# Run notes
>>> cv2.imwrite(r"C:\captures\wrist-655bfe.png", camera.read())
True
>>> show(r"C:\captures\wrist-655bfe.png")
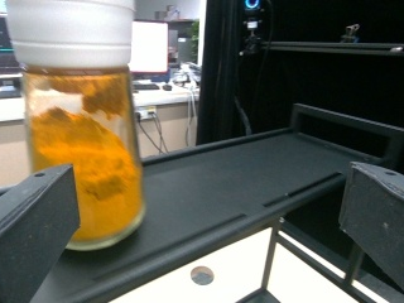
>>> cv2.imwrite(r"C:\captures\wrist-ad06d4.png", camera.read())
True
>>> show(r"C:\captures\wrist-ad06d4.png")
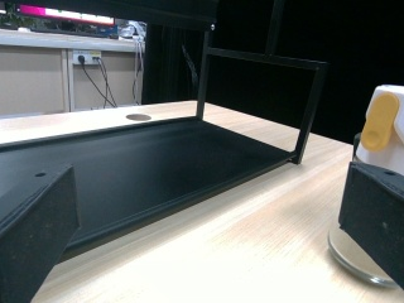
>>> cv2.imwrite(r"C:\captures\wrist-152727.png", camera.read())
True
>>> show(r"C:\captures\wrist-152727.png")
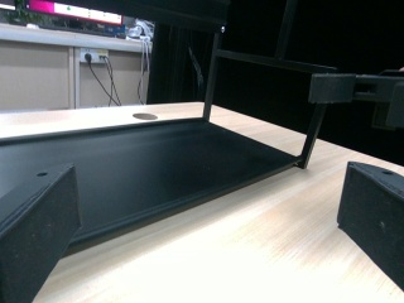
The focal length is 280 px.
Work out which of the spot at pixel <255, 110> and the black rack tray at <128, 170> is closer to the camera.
the black rack tray at <128, 170>
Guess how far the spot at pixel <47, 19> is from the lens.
5.5 ft
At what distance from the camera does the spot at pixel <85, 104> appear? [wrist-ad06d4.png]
5.4 ft
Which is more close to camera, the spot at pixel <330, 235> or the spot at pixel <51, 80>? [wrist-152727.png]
the spot at pixel <330, 235>
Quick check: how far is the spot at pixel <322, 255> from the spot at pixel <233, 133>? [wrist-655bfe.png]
3.6 ft
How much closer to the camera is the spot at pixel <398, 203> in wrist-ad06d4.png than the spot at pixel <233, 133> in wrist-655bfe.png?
5.2 ft
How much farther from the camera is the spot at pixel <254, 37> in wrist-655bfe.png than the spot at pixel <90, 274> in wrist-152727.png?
3.7 ft
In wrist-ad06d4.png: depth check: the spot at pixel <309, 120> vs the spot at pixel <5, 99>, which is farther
the spot at pixel <5, 99>
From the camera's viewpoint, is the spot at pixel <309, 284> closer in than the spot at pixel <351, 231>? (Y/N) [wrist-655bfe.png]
N
